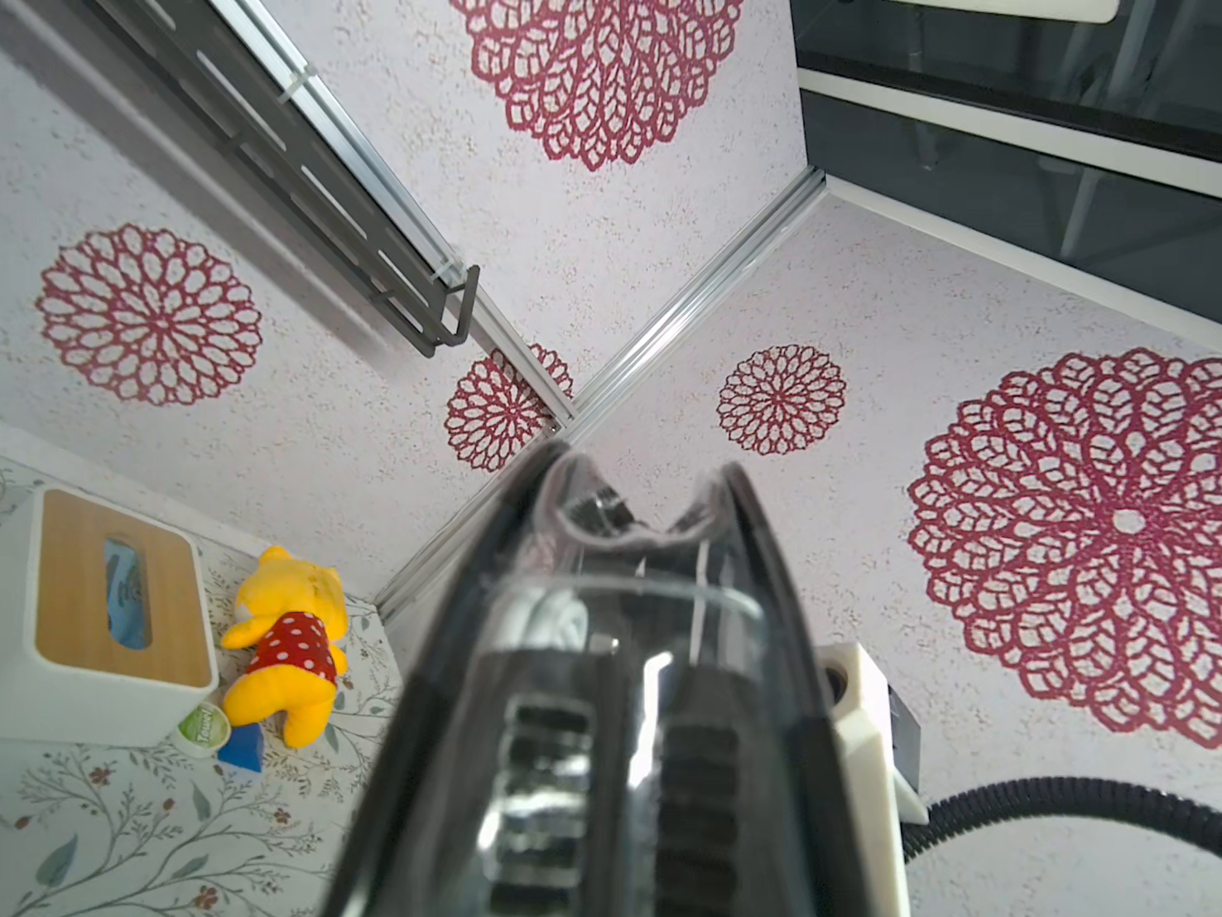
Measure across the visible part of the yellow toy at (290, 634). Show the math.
Physical size ≈ 16.5 cm
Edges: (258, 722), (316, 566)
Size in pixels = sqrt((316 - 258)^2 + (722 - 566)^2) = 166 px
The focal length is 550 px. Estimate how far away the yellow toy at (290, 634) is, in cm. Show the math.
Distance = focal length * physical size / size in pixels = 550 * 16.5 / 166 = 54.7 cm
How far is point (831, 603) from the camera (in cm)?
64.7
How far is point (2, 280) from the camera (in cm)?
46.1
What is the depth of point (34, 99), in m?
0.416
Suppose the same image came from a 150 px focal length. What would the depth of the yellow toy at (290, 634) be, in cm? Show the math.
Distance = focal length * physical size / size in pixels = 150 * 16.5 / 166 = 14.9 cm
